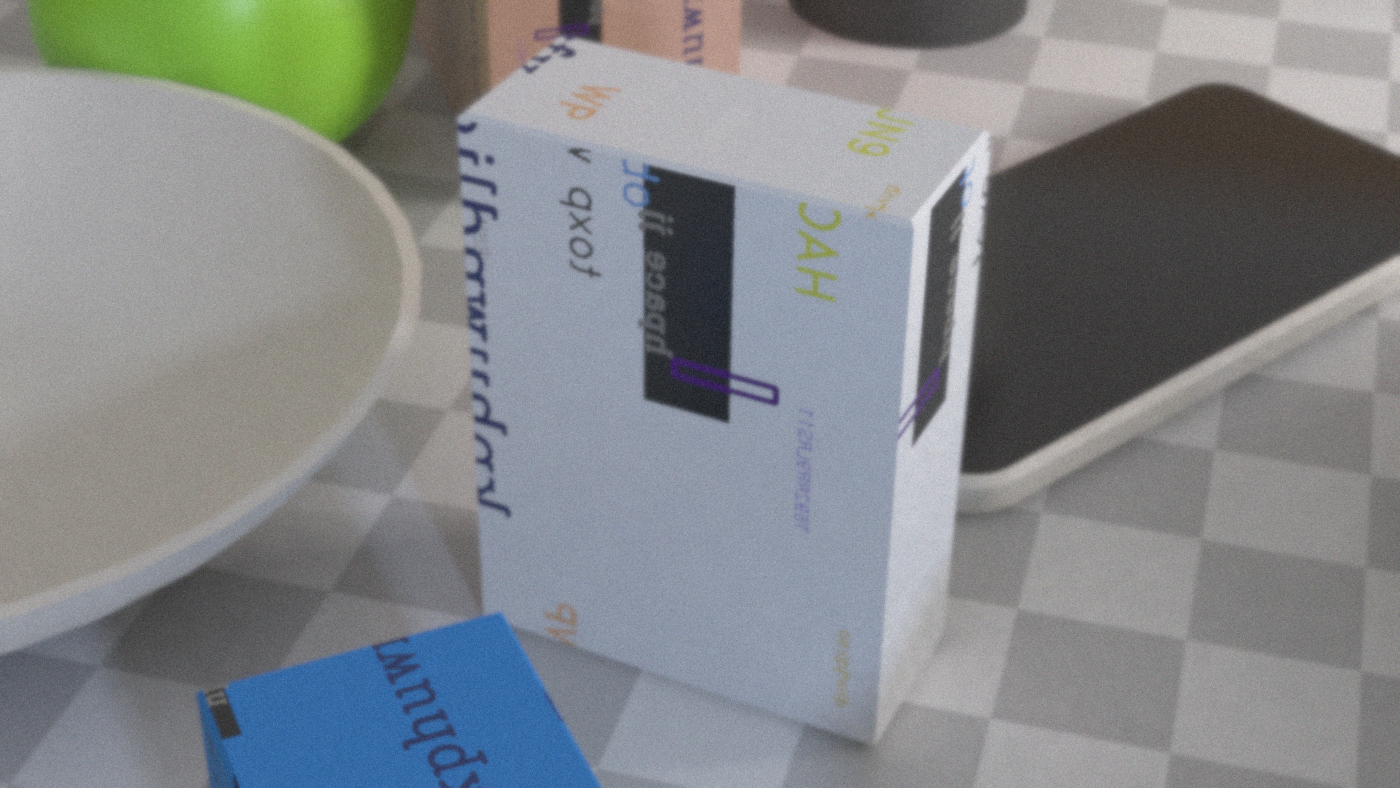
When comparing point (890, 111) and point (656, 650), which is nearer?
point (890, 111)

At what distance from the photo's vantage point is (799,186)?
0.958 feet

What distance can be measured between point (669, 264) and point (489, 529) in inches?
2.52

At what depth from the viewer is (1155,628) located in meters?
0.359

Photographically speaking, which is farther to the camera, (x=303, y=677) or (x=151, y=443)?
(x=151, y=443)

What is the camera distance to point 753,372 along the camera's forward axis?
0.308 m

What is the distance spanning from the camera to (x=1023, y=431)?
0.390 meters

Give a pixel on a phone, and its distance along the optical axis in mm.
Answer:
(1160, 274), 434 mm

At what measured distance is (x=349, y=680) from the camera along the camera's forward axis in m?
0.287

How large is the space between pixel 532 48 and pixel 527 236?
148mm

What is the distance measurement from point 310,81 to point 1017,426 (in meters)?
0.158

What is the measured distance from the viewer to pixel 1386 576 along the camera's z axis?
0.371 m

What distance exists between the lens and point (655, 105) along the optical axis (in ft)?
1.019

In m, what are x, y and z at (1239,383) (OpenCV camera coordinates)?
(0.101, -0.002, 0.418)

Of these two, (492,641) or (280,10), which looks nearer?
(492,641)

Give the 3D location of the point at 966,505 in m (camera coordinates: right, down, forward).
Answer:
(0.045, 0.019, 0.381)

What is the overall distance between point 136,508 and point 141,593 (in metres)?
0.053

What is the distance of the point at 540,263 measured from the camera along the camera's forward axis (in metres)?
0.315
